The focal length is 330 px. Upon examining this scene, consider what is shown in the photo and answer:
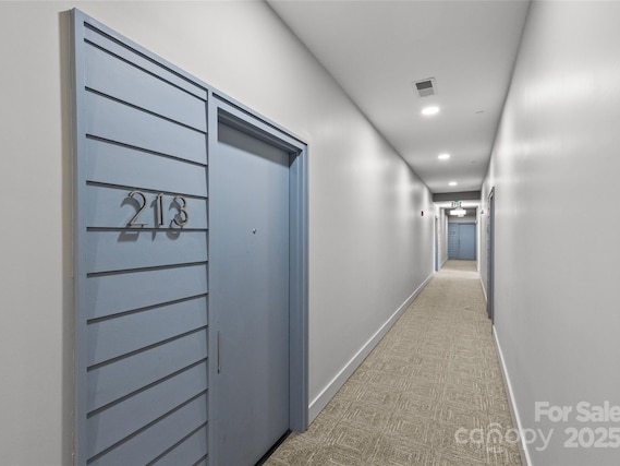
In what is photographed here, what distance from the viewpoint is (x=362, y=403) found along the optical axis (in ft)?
8.73

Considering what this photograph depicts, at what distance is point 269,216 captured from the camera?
2.03 m

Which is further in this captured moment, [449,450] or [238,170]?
[449,450]

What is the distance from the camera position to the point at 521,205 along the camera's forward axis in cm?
226

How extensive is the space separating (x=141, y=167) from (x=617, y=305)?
1.41 metres

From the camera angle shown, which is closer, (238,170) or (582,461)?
(582,461)

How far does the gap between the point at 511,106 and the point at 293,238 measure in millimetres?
2191

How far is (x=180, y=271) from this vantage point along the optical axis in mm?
1275

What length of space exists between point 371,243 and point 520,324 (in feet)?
5.84

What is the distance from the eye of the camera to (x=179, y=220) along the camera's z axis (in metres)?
1.26

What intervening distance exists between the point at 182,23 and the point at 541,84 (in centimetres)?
170

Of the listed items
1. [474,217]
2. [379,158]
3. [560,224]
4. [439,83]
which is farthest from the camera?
[474,217]

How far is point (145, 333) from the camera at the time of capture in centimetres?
113

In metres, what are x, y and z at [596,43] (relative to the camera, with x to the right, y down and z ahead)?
(0.80, -0.53, 0.95)

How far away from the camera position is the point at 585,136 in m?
1.04

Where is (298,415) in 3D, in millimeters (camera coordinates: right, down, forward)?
(-86, 1247, 2254)

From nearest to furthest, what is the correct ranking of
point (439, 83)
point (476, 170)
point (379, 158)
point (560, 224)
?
point (560, 224) < point (439, 83) < point (379, 158) < point (476, 170)

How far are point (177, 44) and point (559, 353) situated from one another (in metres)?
1.93

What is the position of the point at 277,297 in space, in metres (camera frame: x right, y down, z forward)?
(-0.21, 0.42, 2.12)

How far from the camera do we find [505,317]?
3.20 metres

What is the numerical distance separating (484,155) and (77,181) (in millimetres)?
6200

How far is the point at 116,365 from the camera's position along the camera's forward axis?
3.41 feet

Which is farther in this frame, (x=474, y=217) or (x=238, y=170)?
(x=474, y=217)
